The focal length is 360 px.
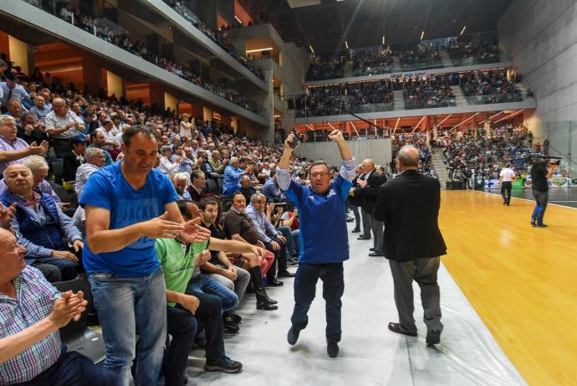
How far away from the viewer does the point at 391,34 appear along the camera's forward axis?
35.8 meters

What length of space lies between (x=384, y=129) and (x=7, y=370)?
2534 cm

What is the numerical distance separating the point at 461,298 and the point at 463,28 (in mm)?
37938

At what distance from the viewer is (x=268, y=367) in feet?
9.15

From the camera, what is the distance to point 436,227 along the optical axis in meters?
3.15

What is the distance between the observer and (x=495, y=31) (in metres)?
34.9

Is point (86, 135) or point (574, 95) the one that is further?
point (574, 95)

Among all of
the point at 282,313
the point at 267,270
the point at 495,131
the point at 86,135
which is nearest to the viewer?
the point at 282,313

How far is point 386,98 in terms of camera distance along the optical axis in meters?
31.6

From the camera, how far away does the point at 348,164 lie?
10.0 feet

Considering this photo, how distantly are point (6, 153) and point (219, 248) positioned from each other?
278 centimetres

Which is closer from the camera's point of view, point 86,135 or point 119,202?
point 119,202

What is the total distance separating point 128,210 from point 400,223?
2.24 metres

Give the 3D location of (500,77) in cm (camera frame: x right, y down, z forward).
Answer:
(1803, -981, 3030)

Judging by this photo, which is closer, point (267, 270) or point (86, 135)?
point (267, 270)

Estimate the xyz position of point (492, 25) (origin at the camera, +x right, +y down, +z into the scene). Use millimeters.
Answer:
(19496, -15948, 33969)

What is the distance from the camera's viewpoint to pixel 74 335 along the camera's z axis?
241 centimetres

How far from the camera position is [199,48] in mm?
20641

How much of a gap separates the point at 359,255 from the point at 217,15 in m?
22.8

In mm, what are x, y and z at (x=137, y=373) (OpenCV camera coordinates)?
(-869, 1040, 2051)

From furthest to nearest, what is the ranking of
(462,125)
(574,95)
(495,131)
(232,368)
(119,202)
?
(462,125)
(495,131)
(574,95)
(232,368)
(119,202)

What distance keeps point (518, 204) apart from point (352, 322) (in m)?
11.7

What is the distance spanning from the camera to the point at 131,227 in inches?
61.6
